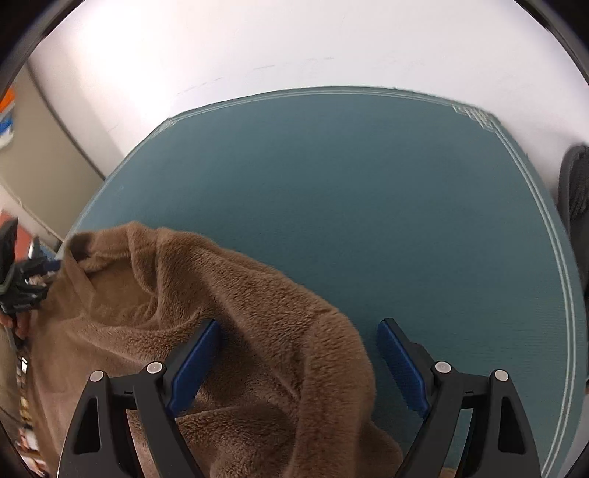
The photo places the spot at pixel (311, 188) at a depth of 7.4 in.
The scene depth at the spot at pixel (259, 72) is 15.0 in.
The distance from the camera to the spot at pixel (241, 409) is 3.6 in.
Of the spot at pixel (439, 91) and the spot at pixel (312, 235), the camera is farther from the spot at pixel (439, 91).
